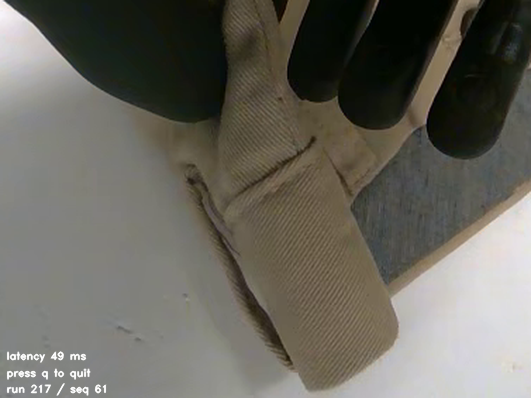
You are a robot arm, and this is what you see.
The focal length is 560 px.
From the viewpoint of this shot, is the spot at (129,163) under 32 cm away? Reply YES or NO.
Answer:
YES
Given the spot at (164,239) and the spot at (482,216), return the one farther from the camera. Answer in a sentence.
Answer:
Of the spot at (164,239) and the spot at (482,216), the one sitting further away is the spot at (482,216).
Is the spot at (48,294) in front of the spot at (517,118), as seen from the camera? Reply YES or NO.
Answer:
YES
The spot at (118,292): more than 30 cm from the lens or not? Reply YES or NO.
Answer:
NO
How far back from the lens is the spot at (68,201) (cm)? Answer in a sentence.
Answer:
The spot at (68,201) has a depth from the camera of 14.0 cm.
